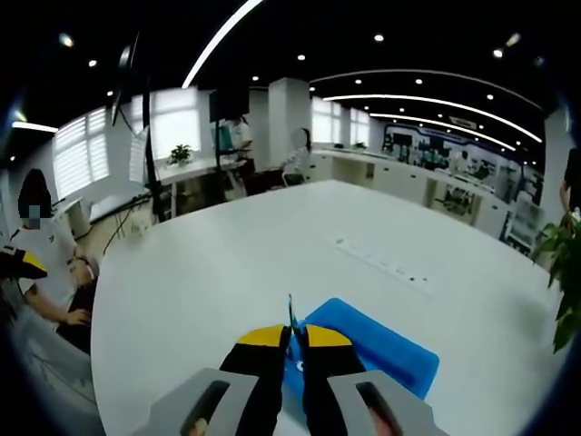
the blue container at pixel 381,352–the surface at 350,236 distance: 13.1 in
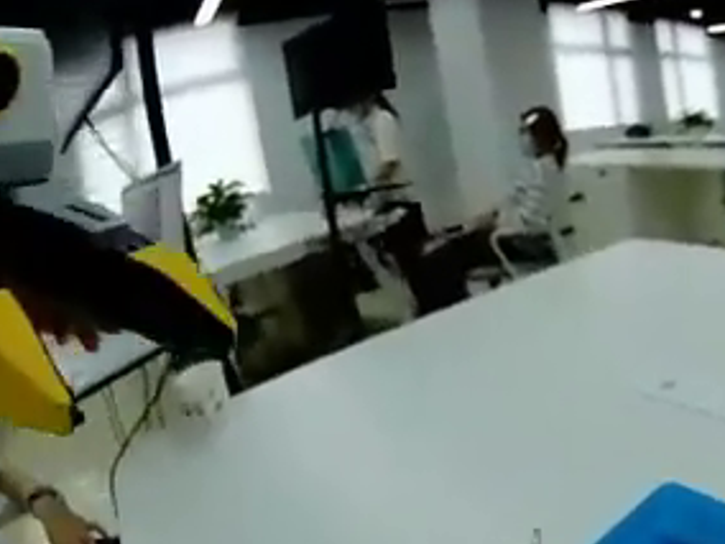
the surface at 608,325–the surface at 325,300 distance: 79.0 in
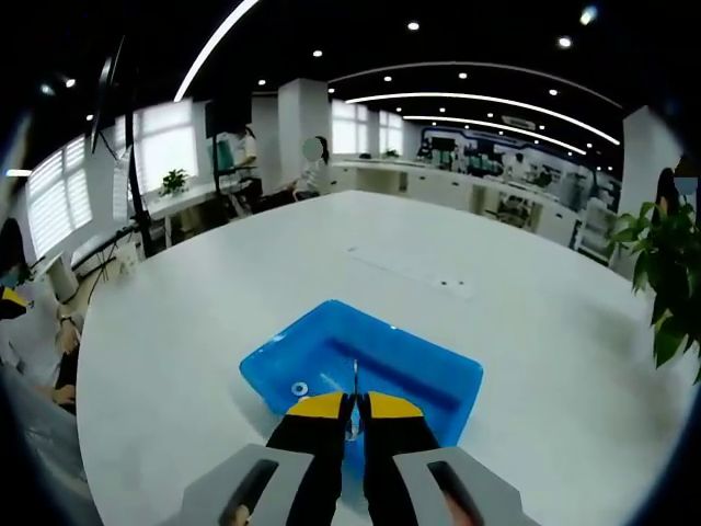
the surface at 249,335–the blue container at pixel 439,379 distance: 8.7 in
